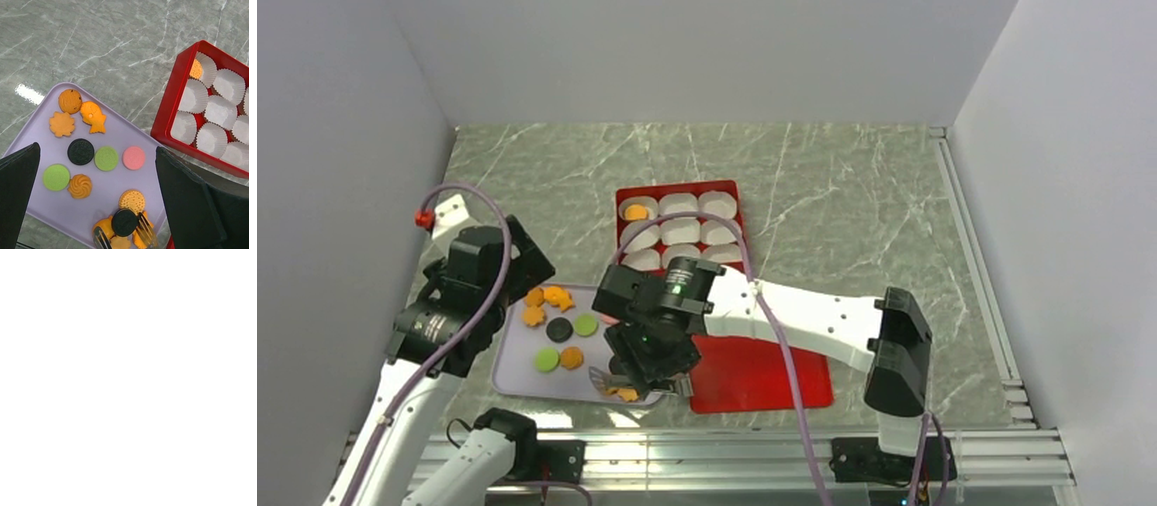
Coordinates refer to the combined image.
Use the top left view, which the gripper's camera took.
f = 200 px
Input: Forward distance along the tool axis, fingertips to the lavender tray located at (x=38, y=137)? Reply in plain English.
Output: Approx. 12 cm.
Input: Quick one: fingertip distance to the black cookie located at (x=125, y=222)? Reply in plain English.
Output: 25 cm, roughly.
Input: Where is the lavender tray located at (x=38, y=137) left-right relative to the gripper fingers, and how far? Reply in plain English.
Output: Close to 11 cm to the left.
